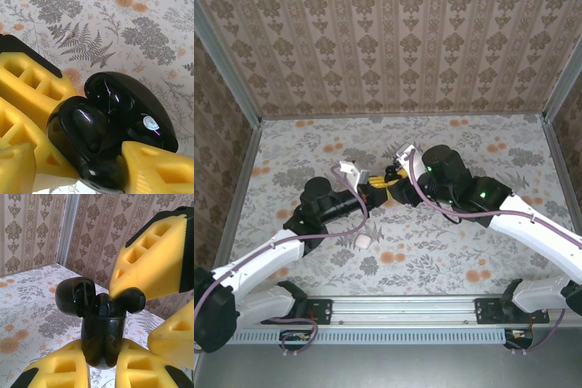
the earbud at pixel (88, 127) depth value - 91 mm
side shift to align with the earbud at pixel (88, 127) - right 4 mm
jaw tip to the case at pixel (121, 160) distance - 17 mm
